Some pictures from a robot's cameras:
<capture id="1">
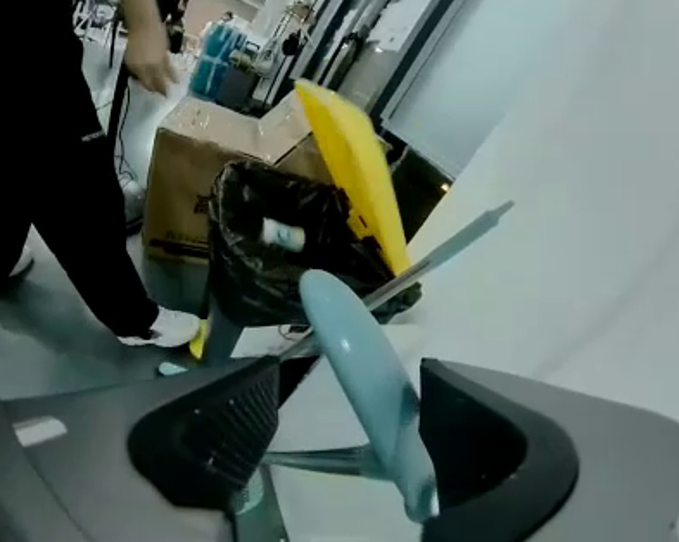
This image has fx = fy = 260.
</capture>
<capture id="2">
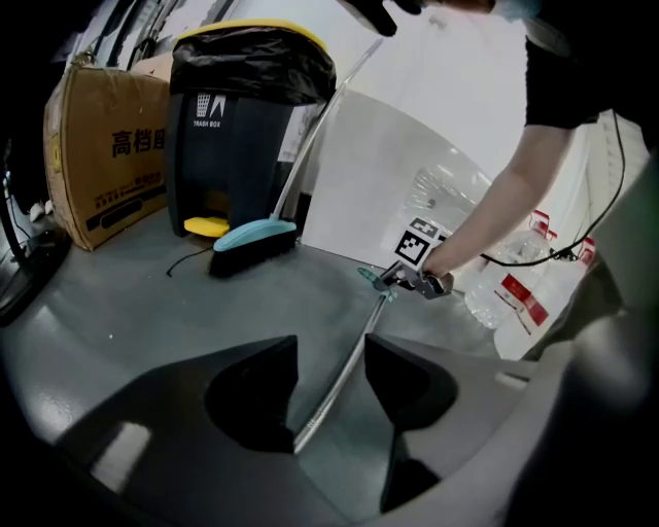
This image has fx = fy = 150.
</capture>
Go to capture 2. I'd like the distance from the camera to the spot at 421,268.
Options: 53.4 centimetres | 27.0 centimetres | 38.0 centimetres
27.0 centimetres
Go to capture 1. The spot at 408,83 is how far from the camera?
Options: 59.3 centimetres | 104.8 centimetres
104.8 centimetres
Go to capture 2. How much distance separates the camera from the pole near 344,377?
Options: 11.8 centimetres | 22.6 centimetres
22.6 centimetres
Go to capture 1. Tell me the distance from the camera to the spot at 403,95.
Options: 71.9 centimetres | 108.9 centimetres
108.9 centimetres
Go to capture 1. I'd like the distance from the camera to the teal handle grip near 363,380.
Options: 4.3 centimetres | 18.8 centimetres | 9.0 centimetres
9.0 centimetres
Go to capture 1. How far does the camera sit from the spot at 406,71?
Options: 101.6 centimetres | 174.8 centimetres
101.6 centimetres
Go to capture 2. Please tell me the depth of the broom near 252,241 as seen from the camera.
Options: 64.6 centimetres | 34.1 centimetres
34.1 centimetres
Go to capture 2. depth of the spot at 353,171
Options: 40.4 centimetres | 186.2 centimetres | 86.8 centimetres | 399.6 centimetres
40.4 centimetres
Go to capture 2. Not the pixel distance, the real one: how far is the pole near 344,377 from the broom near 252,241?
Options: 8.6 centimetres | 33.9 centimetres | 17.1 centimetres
33.9 centimetres
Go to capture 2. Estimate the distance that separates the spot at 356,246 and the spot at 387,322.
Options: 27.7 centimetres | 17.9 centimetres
27.7 centimetres
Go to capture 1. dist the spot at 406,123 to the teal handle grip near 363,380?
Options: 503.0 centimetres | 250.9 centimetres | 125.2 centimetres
125.2 centimetres
